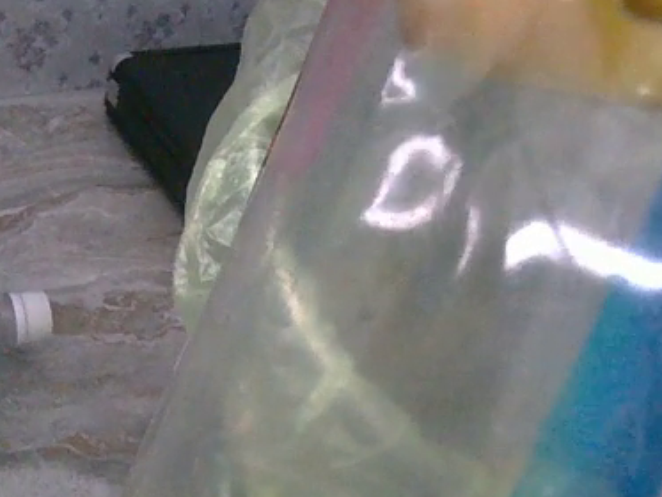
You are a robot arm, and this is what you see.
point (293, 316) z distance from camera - 71 millimetres
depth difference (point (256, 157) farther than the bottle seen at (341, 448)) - 132 millimetres
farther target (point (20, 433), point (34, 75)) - point (34, 75)
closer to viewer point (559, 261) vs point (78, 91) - point (559, 261)
